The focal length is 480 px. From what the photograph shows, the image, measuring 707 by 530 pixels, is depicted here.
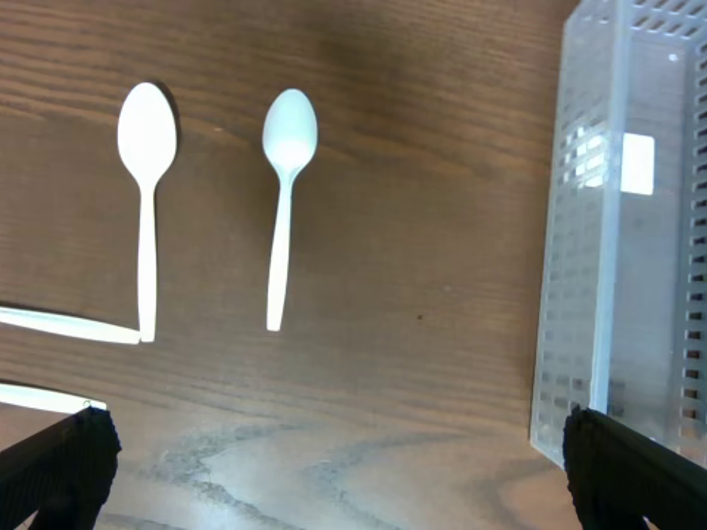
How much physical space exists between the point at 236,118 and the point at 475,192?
0.176 meters

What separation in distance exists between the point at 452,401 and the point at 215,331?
6.58 inches

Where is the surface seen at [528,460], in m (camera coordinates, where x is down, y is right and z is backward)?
(0.135, 0.120, -0.333)

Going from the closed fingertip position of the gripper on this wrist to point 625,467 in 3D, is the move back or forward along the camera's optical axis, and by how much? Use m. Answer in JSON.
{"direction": "back", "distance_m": 0.019}

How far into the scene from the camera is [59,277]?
0.303 meters

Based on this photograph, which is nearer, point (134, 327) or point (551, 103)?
point (134, 327)

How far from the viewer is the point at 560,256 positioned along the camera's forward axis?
32.0 centimetres

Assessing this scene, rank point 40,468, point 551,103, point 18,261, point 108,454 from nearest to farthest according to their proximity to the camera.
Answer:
point 40,468
point 108,454
point 18,261
point 551,103

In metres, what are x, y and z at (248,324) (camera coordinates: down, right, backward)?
(0.040, -0.070, -0.316)

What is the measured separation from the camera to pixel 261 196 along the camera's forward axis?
0.326m

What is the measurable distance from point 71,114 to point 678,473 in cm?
36.6

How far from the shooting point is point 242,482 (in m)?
0.306

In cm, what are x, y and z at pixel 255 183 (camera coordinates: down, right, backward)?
(-5.6, -6.8, -32.6)

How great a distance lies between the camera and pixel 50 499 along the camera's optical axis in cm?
7.6

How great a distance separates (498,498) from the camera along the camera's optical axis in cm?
32.8

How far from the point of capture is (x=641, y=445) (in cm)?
7.5

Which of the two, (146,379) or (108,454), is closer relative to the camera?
(108,454)

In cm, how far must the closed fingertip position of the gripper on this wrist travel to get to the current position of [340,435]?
23.6

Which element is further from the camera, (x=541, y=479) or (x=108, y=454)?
(x=541, y=479)

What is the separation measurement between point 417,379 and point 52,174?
281 mm

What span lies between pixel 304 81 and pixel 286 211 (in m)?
0.095

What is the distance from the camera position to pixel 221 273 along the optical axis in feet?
1.041

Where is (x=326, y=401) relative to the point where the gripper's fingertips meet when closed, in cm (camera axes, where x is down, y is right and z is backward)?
(5.7, -1.4, -22.3)

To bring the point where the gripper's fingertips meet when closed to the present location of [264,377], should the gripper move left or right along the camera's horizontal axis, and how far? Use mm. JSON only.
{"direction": "left", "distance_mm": 55}

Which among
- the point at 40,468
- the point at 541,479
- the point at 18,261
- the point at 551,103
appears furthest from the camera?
the point at 551,103

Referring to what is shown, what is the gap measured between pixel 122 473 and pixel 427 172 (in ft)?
0.936

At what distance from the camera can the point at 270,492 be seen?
0.308 m
